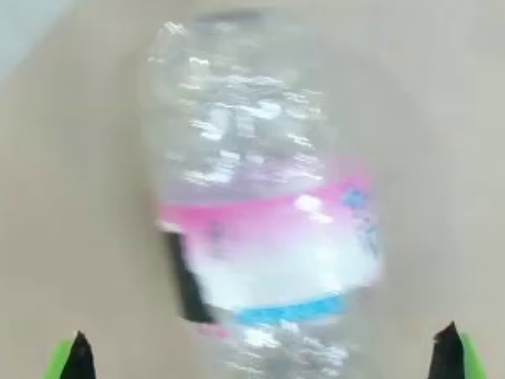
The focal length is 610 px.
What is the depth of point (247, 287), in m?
0.15
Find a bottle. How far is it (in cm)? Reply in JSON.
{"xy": [267, 225], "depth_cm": 14.3}
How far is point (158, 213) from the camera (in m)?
0.19
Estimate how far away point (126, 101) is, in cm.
18.6
